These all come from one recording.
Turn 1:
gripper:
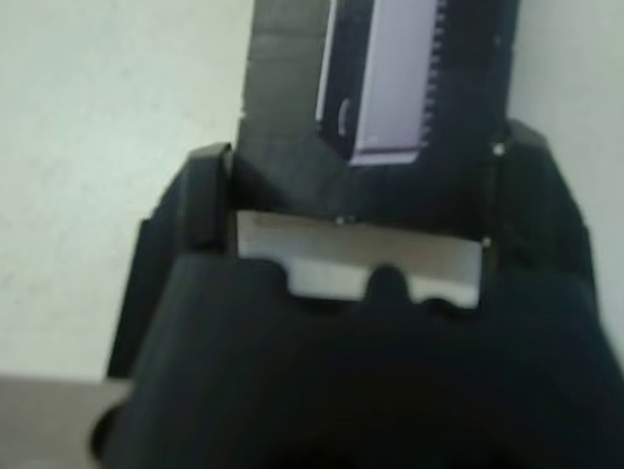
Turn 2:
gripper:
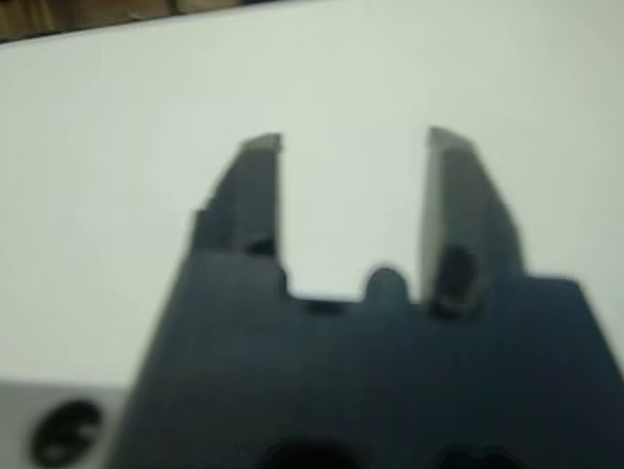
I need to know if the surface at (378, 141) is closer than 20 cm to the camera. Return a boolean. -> False
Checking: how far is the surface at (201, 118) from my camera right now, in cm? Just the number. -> 40.2
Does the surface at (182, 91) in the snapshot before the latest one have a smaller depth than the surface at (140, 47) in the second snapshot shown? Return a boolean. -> True
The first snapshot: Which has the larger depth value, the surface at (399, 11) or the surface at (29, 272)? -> surface at (29, 272)
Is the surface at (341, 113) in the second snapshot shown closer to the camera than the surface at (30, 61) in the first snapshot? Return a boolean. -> False
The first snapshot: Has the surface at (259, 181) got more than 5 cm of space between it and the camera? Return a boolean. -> True
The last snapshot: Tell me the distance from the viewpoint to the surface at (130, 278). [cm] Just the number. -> 26.9
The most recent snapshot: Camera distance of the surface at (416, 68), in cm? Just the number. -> 48.4
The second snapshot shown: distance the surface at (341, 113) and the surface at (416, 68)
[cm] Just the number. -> 13.6
